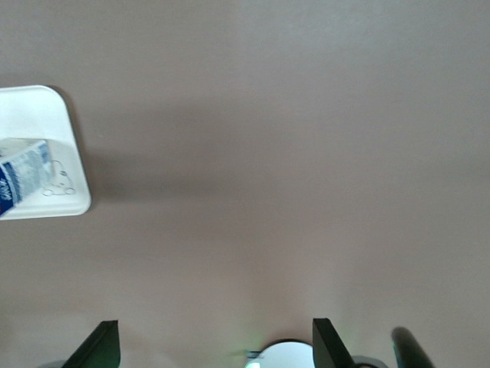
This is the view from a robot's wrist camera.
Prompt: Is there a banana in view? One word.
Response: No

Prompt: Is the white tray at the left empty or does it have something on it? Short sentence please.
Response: It has a blue and white packet on it.

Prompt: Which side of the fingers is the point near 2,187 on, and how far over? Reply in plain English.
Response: Something like 30.2 cm left.

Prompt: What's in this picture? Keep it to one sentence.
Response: A plain grey-brown surface with a white tray at the left edge holding a blue and white packet, a partly visible white round object at the bottom, and dark gripper parts along the bottom edge.

